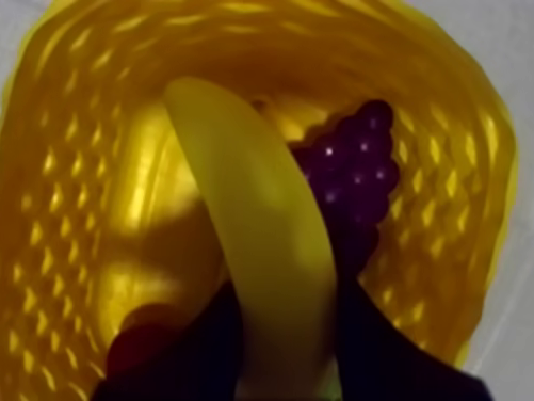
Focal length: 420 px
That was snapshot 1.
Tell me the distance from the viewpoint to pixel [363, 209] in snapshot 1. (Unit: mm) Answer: 185
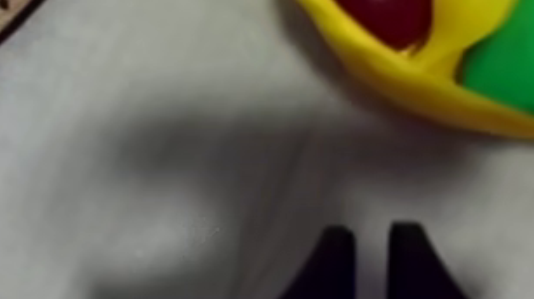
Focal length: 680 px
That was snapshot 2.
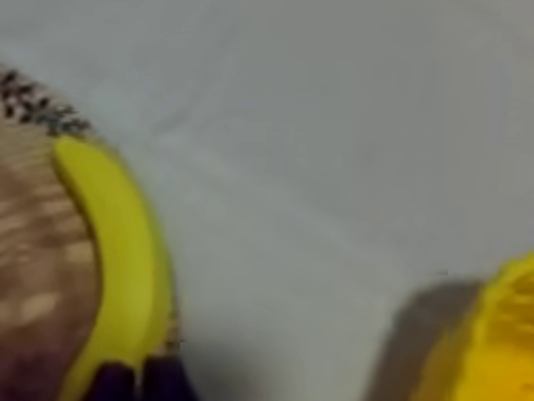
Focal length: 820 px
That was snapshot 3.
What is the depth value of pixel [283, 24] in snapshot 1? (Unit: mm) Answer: 160
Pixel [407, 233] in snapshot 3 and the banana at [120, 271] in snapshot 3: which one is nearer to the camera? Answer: banana at [120, 271] in snapshot 3
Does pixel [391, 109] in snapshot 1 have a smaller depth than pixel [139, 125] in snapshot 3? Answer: yep
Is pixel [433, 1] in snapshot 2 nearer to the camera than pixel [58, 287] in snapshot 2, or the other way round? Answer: pixel [433, 1] in snapshot 2
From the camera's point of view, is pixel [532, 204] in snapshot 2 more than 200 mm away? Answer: yep
